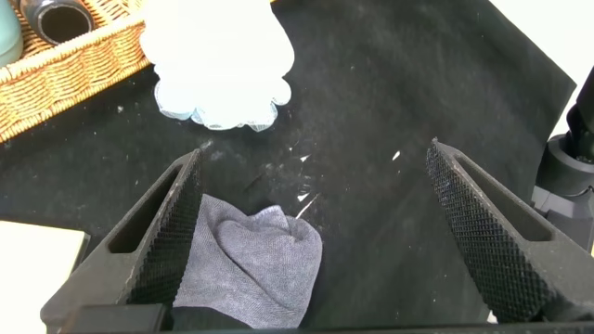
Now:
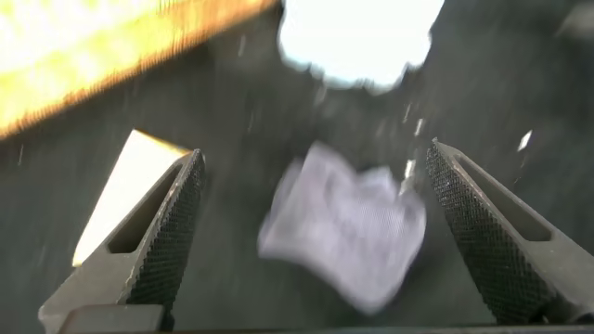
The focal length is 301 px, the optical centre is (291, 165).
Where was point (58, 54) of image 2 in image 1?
out of view
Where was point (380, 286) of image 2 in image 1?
[285, 315]
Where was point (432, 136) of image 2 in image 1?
[318, 164]
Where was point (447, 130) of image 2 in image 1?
[330, 156]
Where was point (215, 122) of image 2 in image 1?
[94, 182]
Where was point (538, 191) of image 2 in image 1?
[415, 196]
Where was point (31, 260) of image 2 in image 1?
out of view
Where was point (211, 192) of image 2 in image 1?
hidden
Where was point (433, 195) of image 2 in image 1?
[327, 216]
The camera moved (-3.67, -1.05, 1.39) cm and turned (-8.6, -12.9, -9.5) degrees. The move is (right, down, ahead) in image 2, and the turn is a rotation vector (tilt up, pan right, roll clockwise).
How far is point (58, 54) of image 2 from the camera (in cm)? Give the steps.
Same point in image 1: out of view, so can't triangulate
Depth by eye: about 20.2 cm
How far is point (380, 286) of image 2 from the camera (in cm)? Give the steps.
Same point in image 1: (285, 315)
Lens distortion: small
With the camera's turn undone = (285, 315) rotated by (8.6, 12.9, 9.5) degrees = (332, 266)
Disparity in x = 332 - 380 = -48 px
Pixels from centre = 332 - 291 = 41 px
Depth = (focal length * move right - pixels from centre * move ahead) / disparity = (301 * (-3.67) - 41 * 1.39) / (-48) = (-1104.67 - 56.99) / (-48) = -1161.66 / (-48) = 24.2 cm
